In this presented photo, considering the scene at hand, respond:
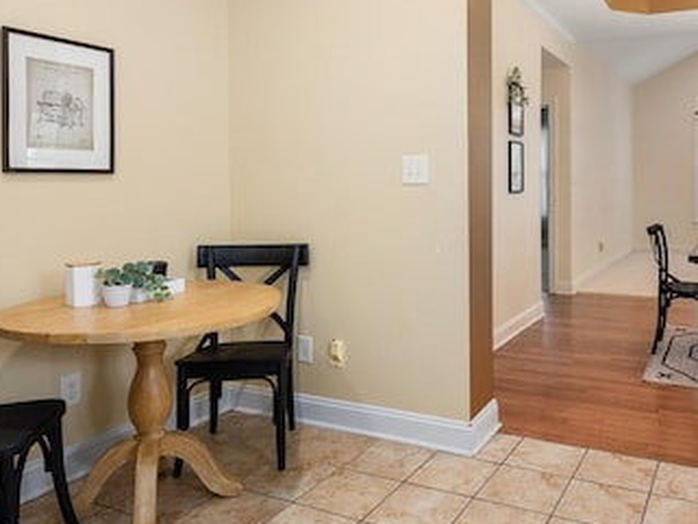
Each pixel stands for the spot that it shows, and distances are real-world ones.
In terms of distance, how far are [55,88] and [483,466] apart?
2.27m

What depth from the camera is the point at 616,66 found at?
7320 mm

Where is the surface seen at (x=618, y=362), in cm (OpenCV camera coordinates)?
(176, 65, 372)

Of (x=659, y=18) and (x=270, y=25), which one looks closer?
(x=270, y=25)

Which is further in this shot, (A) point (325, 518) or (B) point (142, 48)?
(B) point (142, 48)

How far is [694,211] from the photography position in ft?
27.4

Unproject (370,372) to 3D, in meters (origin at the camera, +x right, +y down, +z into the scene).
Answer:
(0.13, 0.50, 2.88)

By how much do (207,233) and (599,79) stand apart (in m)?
5.59

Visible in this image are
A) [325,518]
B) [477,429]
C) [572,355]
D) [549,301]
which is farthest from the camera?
[549,301]

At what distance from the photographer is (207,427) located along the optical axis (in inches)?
124

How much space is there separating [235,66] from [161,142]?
57 cm

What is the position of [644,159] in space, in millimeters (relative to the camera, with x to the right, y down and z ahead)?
(4686, -1604, 8646)

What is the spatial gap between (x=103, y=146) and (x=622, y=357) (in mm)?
3245

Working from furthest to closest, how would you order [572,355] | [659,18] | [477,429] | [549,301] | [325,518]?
[549,301] → [659,18] → [572,355] → [477,429] → [325,518]

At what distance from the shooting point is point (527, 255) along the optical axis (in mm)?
4830

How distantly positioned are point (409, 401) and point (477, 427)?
326 millimetres

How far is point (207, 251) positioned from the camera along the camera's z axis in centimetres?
293

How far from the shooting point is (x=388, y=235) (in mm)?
2744

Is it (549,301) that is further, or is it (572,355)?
(549,301)

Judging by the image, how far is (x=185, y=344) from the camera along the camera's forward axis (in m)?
3.11

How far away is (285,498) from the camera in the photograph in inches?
94.8

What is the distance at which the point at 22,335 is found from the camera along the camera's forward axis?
77.9 inches

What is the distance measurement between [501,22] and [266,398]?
2.94m
